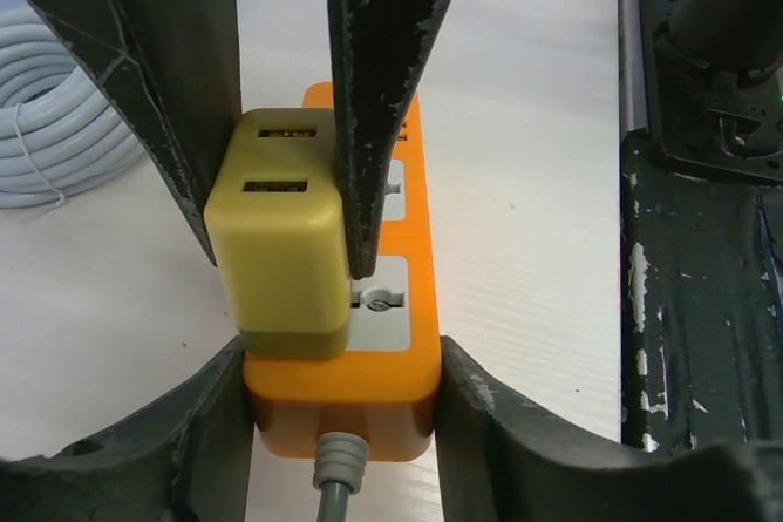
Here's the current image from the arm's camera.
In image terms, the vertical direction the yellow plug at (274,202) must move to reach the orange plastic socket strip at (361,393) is down.
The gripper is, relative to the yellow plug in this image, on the right.
